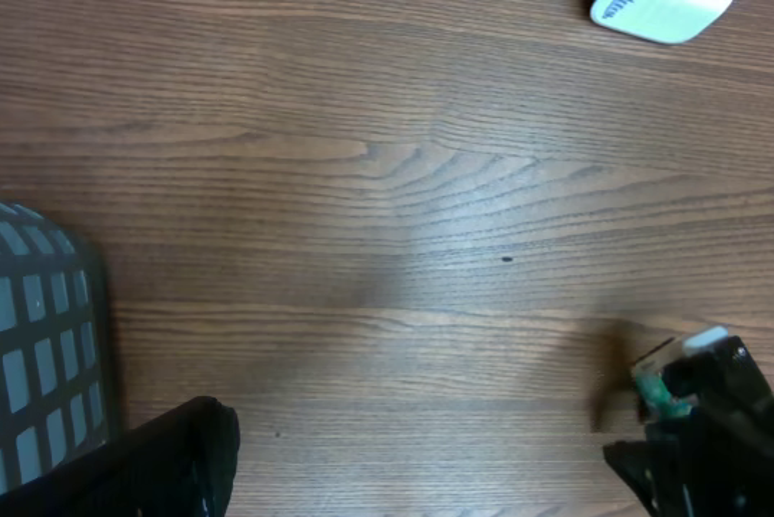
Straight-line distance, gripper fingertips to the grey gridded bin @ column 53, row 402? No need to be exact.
0.24 metres
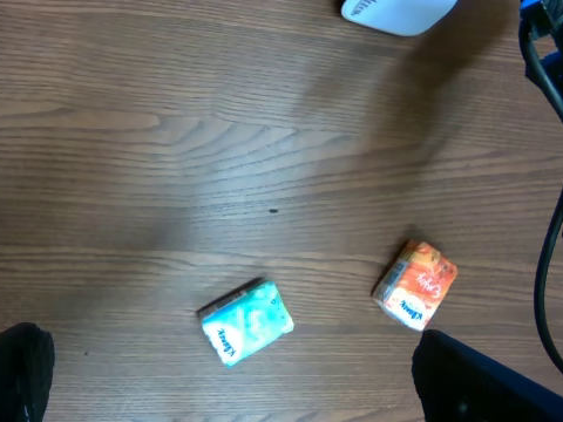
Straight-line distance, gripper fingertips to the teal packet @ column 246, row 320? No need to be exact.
0.25 metres
